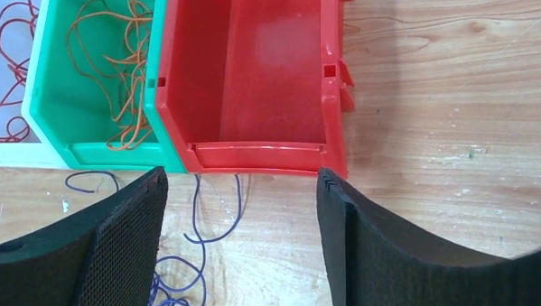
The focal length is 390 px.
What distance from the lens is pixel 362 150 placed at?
0.283m

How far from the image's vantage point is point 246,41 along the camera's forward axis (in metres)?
0.326

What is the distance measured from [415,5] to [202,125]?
182 mm

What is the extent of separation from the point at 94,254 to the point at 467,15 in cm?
28.2

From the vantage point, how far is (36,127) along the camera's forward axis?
0.308 meters

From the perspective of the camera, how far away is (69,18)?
1.036ft

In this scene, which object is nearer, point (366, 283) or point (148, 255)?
point (366, 283)

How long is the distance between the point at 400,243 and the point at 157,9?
0.247m

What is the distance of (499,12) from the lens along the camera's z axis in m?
0.262

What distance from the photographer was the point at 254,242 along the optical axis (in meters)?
0.302

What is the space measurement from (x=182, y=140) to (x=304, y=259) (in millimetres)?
122

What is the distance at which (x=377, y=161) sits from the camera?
0.278 metres

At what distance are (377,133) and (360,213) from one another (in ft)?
0.635

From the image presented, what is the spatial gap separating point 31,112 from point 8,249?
26.9cm

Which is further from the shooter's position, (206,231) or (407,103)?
(206,231)

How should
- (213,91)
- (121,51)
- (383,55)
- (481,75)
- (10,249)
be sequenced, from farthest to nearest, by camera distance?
(121,51) > (213,91) > (383,55) > (481,75) > (10,249)

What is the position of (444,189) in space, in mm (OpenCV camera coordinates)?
(115, 23, 261)

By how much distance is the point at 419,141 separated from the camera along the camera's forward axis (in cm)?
27.0

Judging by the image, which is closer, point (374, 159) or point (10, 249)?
point (10, 249)

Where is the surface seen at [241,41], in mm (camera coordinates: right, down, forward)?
(-25, -95, 327)

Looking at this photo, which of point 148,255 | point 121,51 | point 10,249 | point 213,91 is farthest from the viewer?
point 121,51

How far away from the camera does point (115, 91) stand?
362mm

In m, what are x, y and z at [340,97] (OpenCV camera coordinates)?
(0.039, -0.032, 0.221)
